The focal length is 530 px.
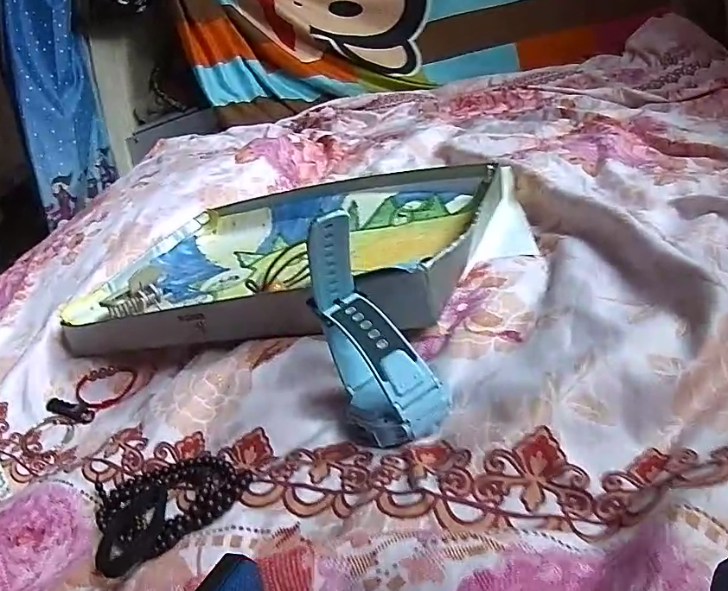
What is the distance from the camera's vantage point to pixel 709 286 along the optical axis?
213 mm

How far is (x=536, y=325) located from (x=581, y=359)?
0.053 metres

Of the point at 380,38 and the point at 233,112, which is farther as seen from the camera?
the point at 380,38

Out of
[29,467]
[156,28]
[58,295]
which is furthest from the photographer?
[156,28]

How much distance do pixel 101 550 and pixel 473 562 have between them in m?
0.165

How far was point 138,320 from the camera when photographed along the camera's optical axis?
0.363 metres

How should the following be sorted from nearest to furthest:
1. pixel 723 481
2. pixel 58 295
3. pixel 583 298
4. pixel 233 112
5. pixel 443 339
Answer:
pixel 723 481 → pixel 583 298 → pixel 443 339 → pixel 58 295 → pixel 233 112

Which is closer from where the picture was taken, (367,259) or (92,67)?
(367,259)

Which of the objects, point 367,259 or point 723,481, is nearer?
point 723,481

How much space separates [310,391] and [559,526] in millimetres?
149

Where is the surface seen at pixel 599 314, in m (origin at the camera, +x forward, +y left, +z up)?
(0.250, -0.118, -0.007)

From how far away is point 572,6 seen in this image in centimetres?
139.6

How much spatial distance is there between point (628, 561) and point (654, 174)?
561 mm

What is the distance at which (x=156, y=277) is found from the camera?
42.2cm

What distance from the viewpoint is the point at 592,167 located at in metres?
0.610

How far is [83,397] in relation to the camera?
1.276ft

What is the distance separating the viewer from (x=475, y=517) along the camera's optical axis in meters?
0.181

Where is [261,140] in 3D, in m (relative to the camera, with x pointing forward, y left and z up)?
(0.865, 0.179, 0.264)

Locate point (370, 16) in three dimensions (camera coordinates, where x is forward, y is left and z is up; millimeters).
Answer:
(1556, 27, 905)

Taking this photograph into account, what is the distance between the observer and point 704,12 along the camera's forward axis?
129.5 cm

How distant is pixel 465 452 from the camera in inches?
8.00

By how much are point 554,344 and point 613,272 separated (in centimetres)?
7.8

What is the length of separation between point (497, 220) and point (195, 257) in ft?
1.050
